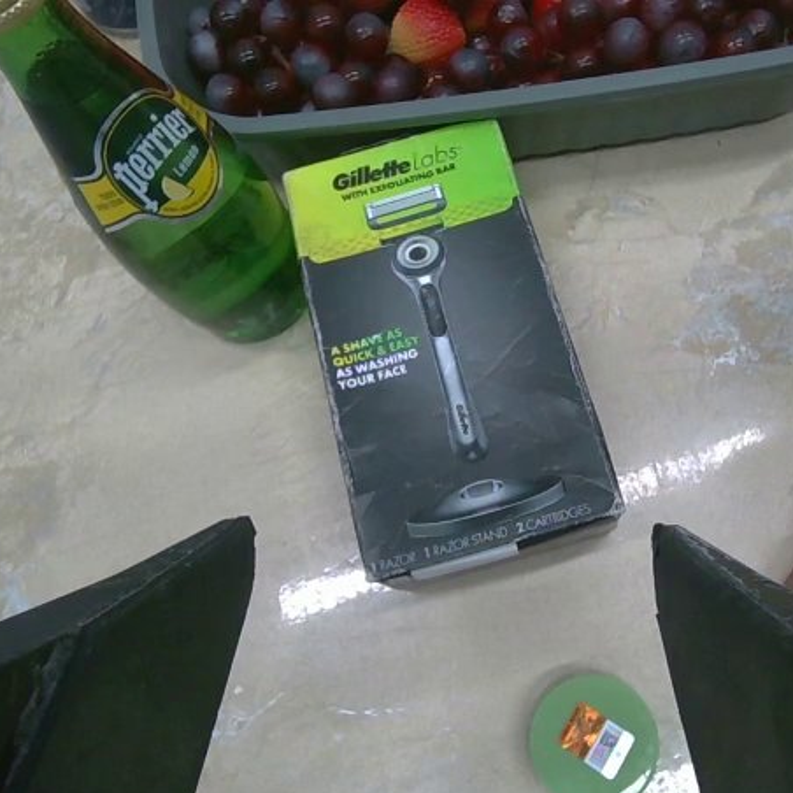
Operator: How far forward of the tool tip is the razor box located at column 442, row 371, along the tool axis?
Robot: ~0.114 metres
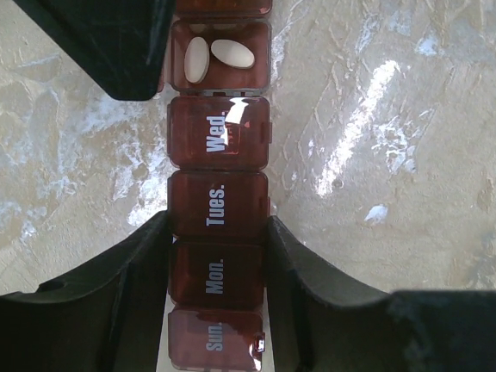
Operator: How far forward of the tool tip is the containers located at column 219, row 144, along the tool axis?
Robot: ~0.011 metres
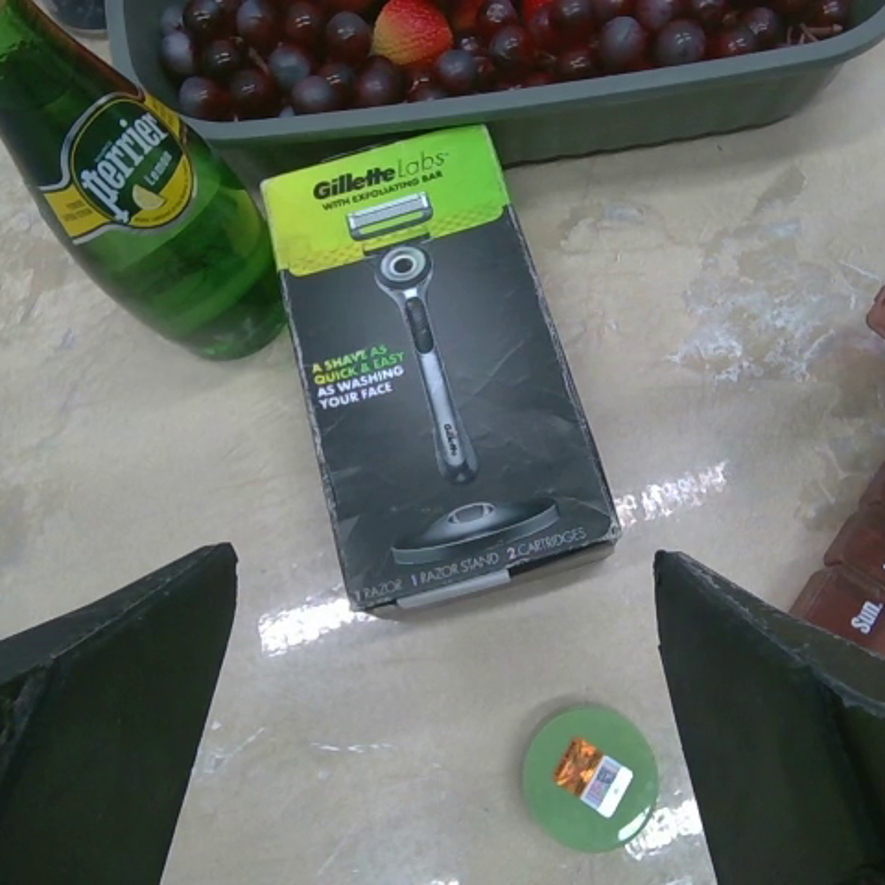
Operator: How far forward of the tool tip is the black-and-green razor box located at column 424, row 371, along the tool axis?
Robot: ~0.120 metres
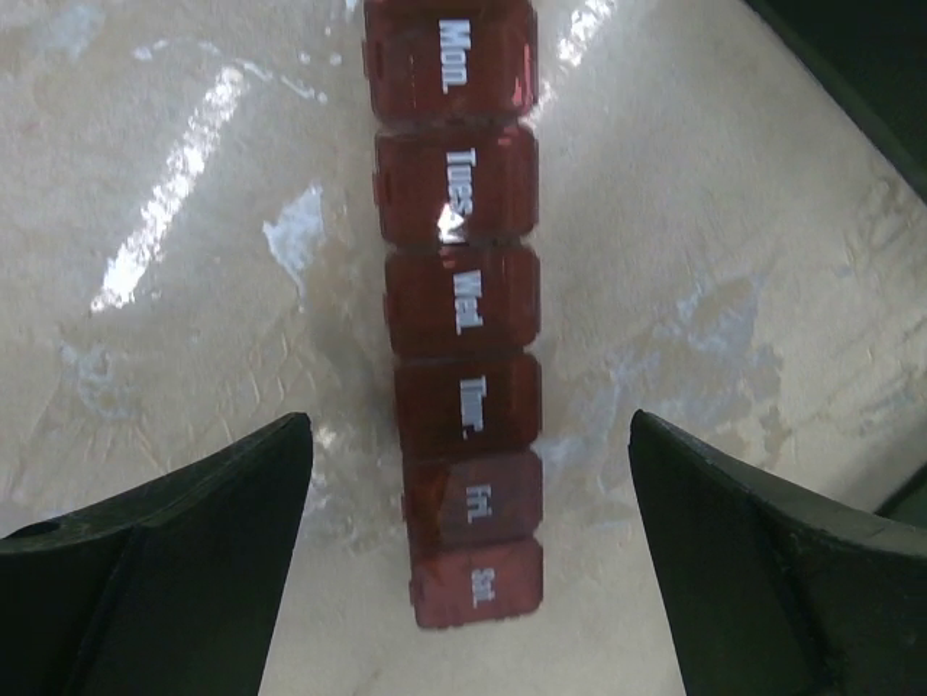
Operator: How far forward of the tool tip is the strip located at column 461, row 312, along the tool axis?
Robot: ~0.019 metres
